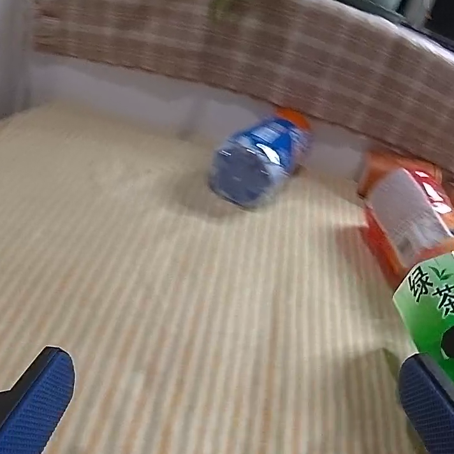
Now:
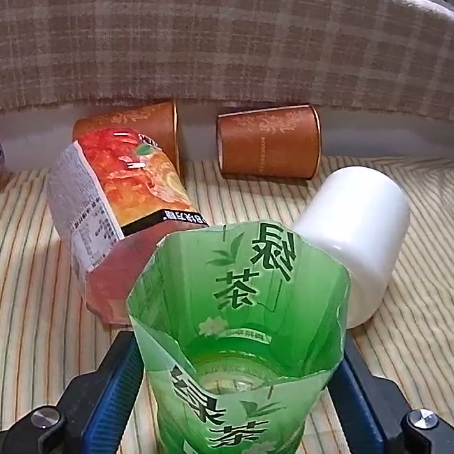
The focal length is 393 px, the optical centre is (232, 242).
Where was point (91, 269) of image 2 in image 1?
[429, 247]
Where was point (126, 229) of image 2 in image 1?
[451, 232]
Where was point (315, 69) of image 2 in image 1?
out of view
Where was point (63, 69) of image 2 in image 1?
[373, 112]
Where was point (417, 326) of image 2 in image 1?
out of view
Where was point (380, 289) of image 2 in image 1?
out of view
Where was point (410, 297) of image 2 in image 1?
out of view
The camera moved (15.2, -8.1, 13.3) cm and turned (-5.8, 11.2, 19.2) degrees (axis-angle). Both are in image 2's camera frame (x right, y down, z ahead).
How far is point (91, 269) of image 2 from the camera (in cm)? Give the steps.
Match in image 1: (429, 247)
Lens distortion: too large to triangulate
Depth by eye: about 17.6 cm
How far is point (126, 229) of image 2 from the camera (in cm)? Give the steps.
Match in image 1: (451, 232)
Lens distortion: too large to triangulate
Depth by eye: about 17.4 cm
